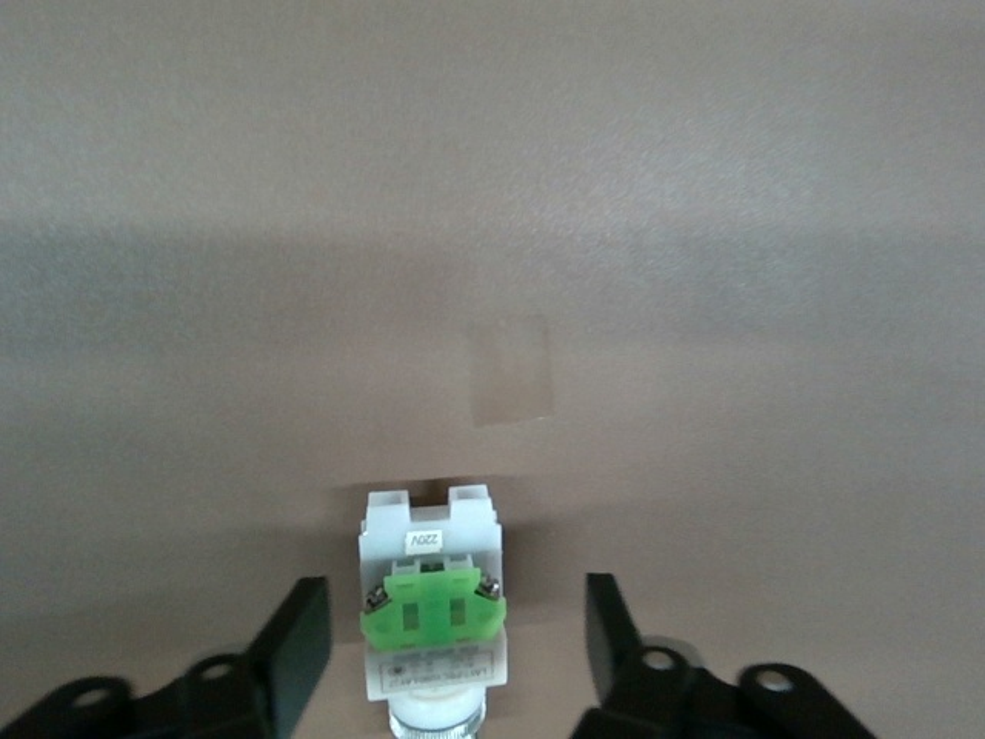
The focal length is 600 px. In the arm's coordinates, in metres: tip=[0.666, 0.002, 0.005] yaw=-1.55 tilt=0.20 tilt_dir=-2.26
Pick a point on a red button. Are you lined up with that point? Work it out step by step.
Red button: pixel (433, 608)
Spot straight below the gripper: (459, 601)
Offset right in the image ≈ -0.008 m
Offset up in the image ≈ 0.004 m
Image right, in the arm's axes = (cos(yaw), sin(yaw)) = (cos(-1.55), sin(-1.55)) = (0.021, -1.000)
Image up, in the arm's axes = (-sin(yaw), cos(yaw)) = (1.000, 0.021)
Move = offset right × image right + offset up × image up = -0.008 × (0.021, -1.000) + 0.004 × (1.000, 0.021) = (0.004, 0.008) m
Target = tip + move = (0.666, 0.002) + (0.004, 0.008) = (0.670, 0.010) m
Length of the move = √(0.004² + 0.008²) = 0.009 m
Lined up (within 0.02 m)? 0.009 < 0.02, so yes
